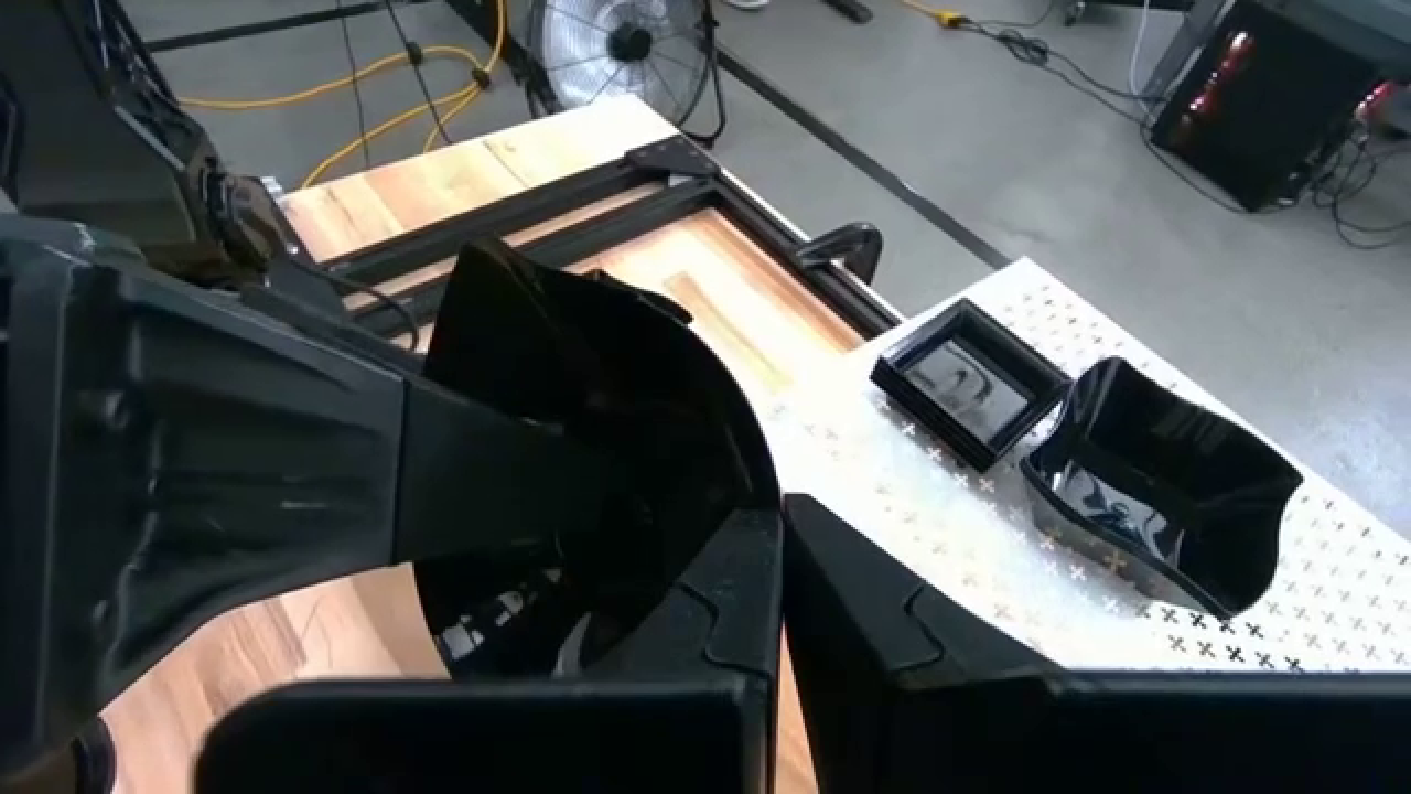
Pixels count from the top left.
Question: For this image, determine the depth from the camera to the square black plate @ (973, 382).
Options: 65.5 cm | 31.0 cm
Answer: 31.0 cm

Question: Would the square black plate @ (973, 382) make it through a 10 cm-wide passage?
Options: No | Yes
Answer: Yes

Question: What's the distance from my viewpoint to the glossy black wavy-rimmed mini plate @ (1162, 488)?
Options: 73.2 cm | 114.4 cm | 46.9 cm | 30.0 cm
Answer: 30.0 cm

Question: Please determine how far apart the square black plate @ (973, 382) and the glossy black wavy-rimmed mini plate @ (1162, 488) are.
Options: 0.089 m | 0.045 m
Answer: 0.089 m

